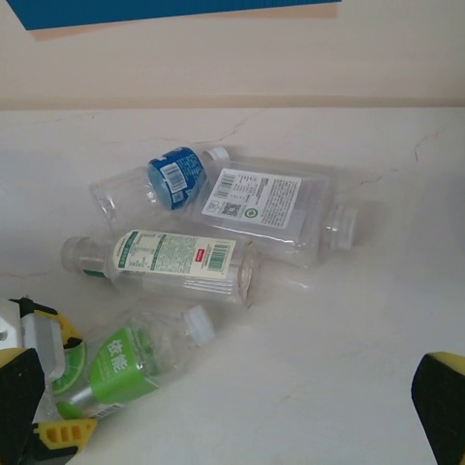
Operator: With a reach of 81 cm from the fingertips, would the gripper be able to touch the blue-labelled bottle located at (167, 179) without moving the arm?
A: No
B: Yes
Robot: B: Yes
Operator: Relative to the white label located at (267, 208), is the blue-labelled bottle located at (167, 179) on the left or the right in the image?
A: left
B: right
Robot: A: left
